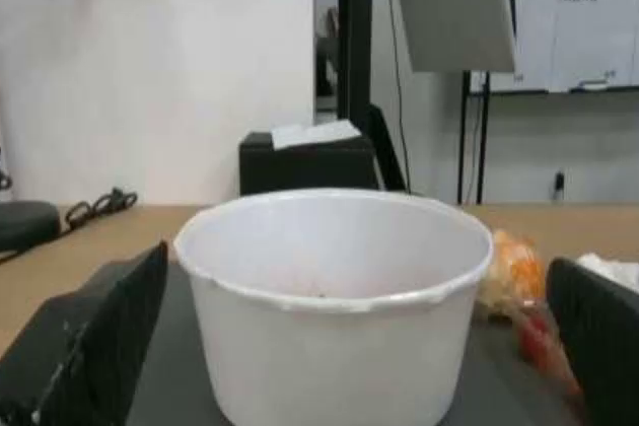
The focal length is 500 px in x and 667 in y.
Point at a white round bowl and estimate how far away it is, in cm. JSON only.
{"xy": [302, 365], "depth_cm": 28.1}
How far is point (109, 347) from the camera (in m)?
0.098
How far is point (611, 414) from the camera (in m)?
0.096
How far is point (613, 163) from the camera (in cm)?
301.5
